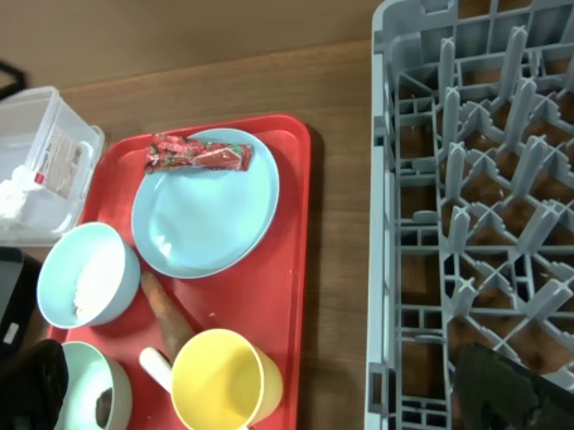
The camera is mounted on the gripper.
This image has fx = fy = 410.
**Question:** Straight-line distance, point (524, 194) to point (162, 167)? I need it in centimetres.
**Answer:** 38 cm

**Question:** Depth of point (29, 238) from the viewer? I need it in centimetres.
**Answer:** 51 cm

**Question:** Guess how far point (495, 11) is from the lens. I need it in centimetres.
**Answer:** 38 cm

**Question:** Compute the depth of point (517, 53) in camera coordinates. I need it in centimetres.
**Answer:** 35 cm

